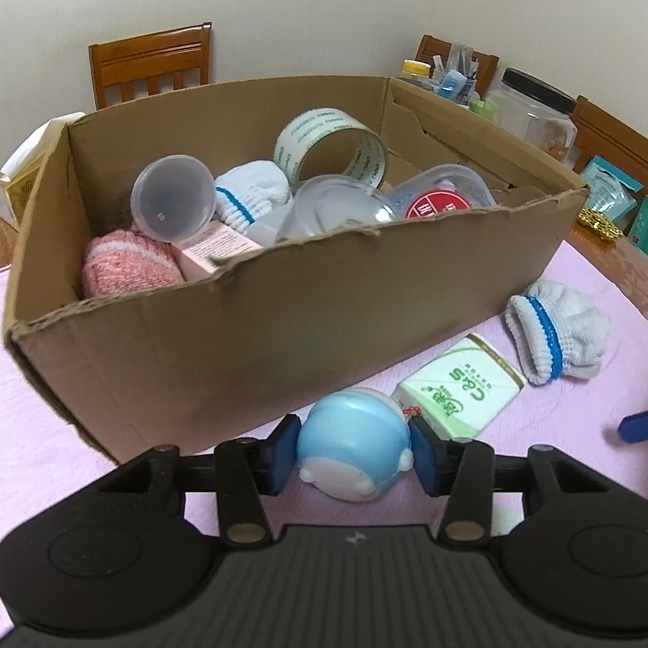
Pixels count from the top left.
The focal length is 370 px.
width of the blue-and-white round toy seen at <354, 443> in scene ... 40 mm.
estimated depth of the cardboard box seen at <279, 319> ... 115 mm.
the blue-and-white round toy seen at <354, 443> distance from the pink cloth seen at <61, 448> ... 144 mm.
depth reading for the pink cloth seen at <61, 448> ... 132 mm.
